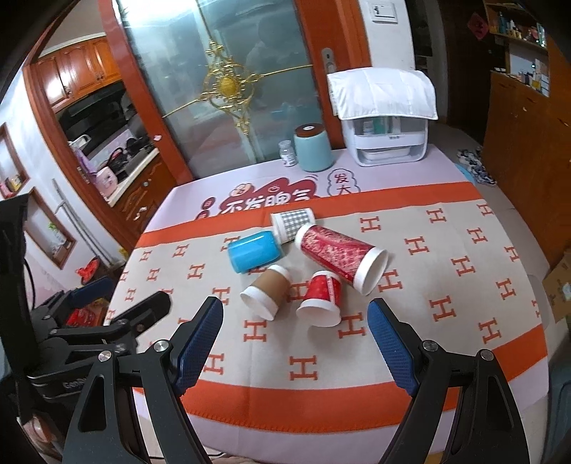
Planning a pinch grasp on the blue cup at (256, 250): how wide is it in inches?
2.7
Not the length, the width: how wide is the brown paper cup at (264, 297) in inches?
2.5
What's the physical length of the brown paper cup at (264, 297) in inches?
3.9
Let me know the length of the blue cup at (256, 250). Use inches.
4.2
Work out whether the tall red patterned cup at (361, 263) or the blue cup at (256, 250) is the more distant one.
blue cup
